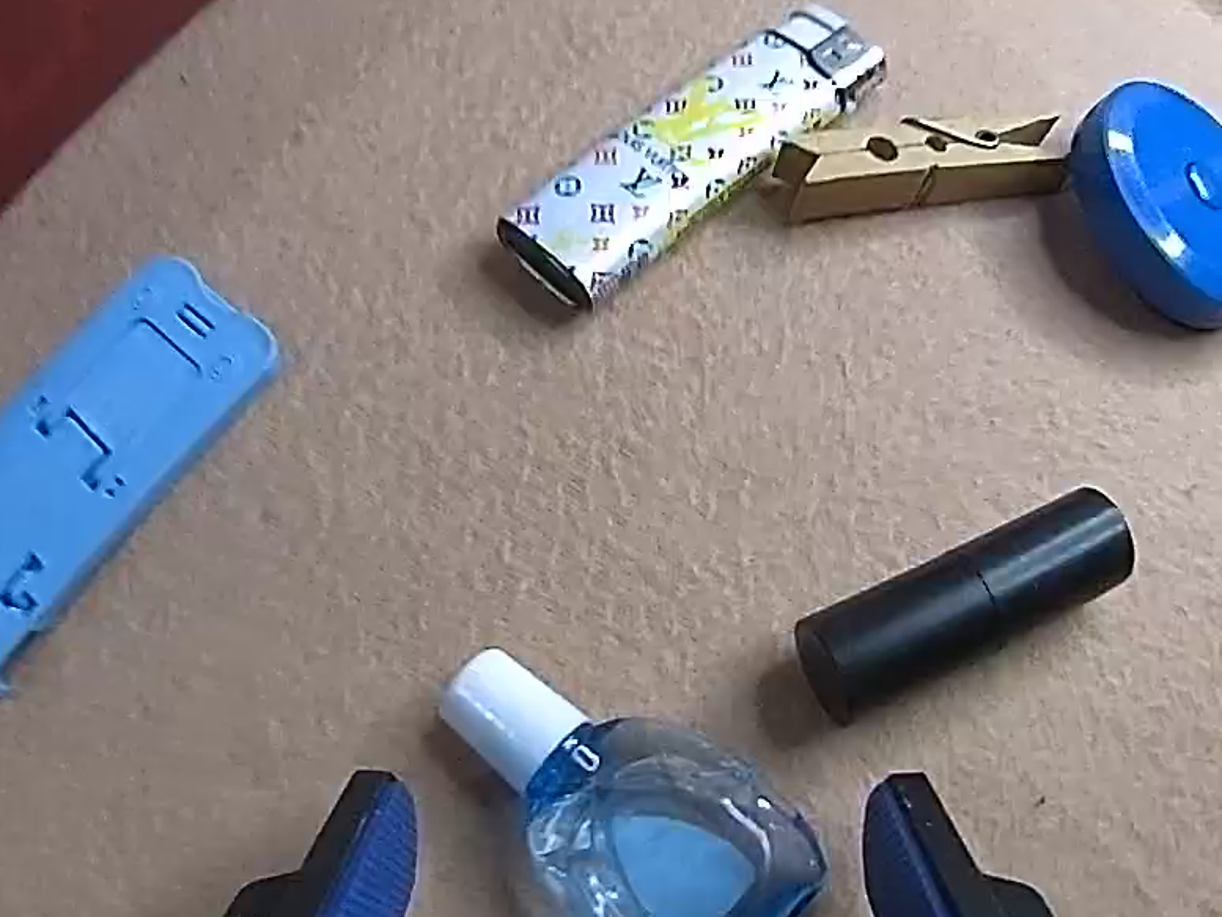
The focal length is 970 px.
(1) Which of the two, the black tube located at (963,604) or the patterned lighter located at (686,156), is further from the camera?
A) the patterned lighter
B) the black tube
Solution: A)
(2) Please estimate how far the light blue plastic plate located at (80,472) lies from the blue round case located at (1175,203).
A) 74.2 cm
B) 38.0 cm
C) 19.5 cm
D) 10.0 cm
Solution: C)
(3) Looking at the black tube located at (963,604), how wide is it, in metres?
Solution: 0.015 m
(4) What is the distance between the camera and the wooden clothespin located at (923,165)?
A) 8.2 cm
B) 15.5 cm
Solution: B)
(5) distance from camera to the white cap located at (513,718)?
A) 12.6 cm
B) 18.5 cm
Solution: A)
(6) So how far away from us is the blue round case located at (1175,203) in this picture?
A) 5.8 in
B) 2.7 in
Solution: A)
